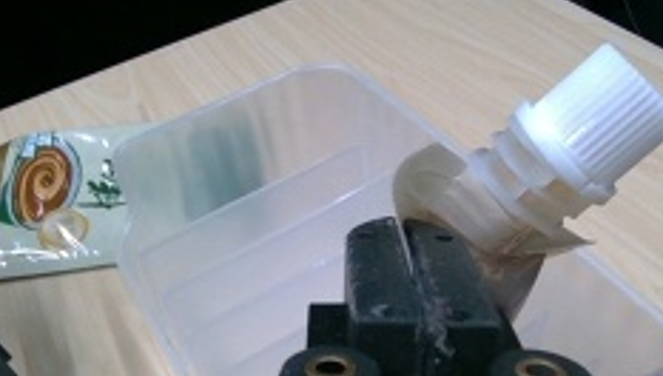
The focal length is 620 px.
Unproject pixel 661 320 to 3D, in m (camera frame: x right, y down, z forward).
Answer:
(0.111, 0.044, 0.203)

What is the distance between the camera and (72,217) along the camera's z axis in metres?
0.375

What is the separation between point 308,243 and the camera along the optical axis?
0.293 meters

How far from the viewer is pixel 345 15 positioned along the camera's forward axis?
0.541m

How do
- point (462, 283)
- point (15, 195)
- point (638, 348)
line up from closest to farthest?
point (462, 283) → point (638, 348) → point (15, 195)

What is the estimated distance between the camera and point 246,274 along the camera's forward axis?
0.940 feet

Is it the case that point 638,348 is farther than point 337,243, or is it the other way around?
point 337,243

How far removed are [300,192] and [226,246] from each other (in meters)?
0.046

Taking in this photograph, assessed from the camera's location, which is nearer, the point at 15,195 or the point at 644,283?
the point at 644,283

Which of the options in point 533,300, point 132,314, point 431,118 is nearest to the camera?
point 533,300

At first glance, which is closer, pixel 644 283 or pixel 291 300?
pixel 291 300

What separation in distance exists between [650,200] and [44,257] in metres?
0.356

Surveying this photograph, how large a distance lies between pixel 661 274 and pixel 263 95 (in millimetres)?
230

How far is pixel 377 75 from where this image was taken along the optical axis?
473 mm

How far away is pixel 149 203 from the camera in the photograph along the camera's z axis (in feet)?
1.015

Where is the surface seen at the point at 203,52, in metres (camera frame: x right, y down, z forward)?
(-0.105, -0.111, 0.517)

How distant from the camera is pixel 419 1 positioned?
0.546 metres

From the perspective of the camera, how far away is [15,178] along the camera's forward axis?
39.4 centimetres

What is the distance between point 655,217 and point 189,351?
26.7cm

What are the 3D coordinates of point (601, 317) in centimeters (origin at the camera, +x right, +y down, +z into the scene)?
(10.2, 4.9, 22.8)

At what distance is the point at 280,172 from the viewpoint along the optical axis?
13.77 inches

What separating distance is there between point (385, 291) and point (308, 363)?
0.73 inches

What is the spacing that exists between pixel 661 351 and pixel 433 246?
0.153 m
